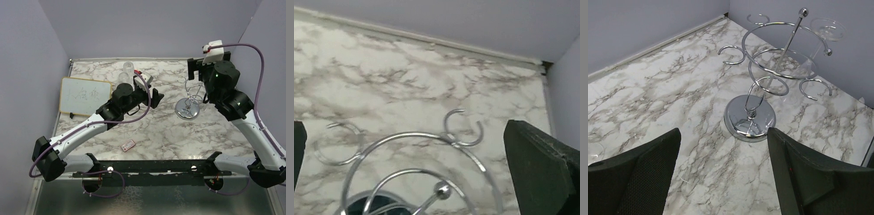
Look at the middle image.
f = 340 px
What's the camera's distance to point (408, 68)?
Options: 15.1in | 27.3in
27.3in
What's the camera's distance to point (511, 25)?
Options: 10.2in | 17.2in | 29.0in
29.0in
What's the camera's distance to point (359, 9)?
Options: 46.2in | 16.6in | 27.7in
27.7in
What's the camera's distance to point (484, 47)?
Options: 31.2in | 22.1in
31.2in
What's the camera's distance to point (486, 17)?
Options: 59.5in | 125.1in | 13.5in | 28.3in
28.3in
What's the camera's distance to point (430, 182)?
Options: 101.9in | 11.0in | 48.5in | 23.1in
23.1in
